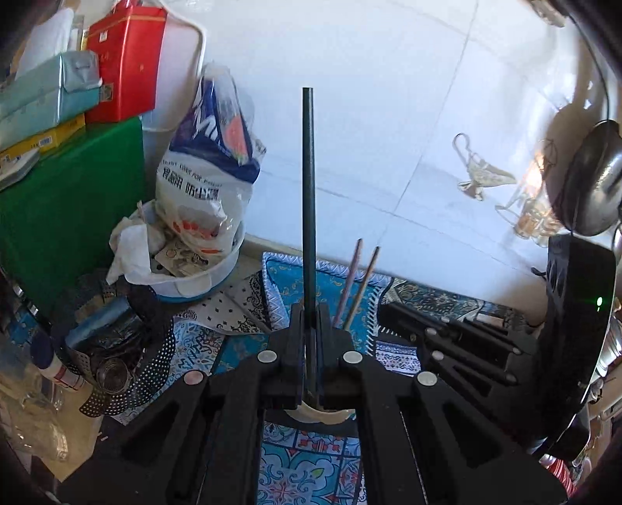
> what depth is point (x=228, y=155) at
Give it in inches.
About 8.2 in.
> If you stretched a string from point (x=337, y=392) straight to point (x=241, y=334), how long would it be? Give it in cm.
About 28.8 cm.
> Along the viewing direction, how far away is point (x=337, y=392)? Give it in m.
About 0.069 m.
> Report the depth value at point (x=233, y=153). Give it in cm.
About 20.3 cm.
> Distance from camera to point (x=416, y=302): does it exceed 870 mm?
No.
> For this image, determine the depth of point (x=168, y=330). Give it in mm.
About 242 mm.
